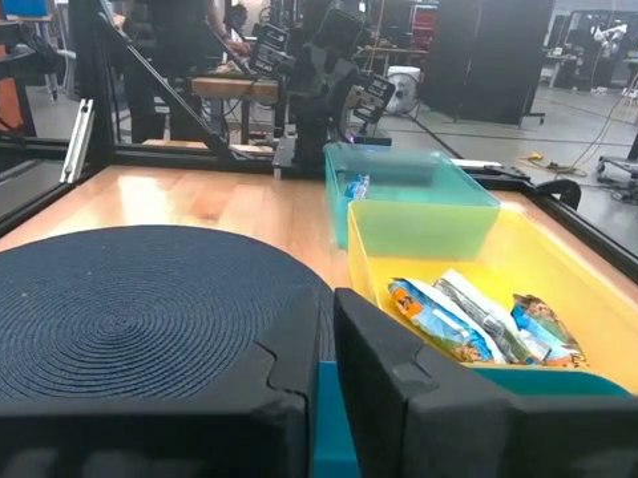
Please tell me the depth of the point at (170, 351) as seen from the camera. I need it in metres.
0.321 metres
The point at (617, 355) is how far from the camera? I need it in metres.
0.320 metres
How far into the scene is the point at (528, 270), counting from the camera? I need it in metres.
0.453 metres
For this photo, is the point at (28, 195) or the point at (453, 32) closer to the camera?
the point at (28, 195)
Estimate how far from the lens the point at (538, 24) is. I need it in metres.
5.237 metres
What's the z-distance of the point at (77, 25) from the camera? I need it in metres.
0.641 metres
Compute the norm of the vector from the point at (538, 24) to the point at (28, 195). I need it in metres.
6.084 metres
